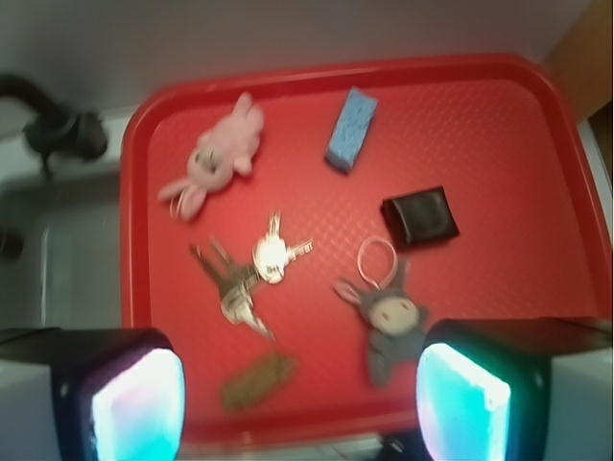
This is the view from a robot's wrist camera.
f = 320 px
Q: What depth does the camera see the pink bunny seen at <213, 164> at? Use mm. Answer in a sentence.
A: Seen from the camera, the pink bunny seen at <213, 164> lies at a depth of 248 mm.
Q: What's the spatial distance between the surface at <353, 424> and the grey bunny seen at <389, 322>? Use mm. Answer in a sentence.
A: Measured point to point, the surface at <353, 424> and the grey bunny seen at <389, 322> are 81 mm apart.
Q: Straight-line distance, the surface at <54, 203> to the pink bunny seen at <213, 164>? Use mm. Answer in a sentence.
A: Taking depth into account, the surface at <54, 203> and the pink bunny seen at <213, 164> are 170 mm apart.
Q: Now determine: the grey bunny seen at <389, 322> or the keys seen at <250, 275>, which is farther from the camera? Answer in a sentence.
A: Depth comparison of the grey bunny seen at <389, 322> and the keys seen at <250, 275>: the farther is the keys.
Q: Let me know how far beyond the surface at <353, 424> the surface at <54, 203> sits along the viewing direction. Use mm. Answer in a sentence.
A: The offset in depth of the surface at <54, 203> relative to the surface at <353, 424> is 64 mm.
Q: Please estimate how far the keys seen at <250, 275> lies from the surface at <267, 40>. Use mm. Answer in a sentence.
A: From the keys seen at <250, 275> to the surface at <267, 40> it is 194 mm.
